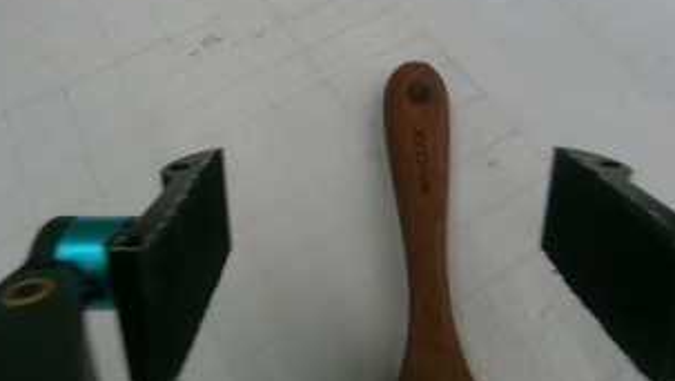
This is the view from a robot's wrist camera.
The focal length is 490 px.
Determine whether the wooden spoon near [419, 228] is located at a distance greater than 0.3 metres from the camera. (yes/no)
no

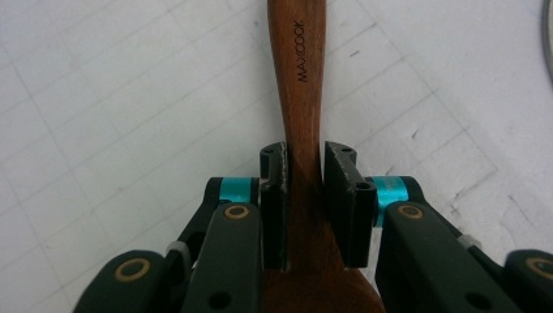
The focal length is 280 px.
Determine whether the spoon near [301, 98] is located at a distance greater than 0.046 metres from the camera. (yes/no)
yes

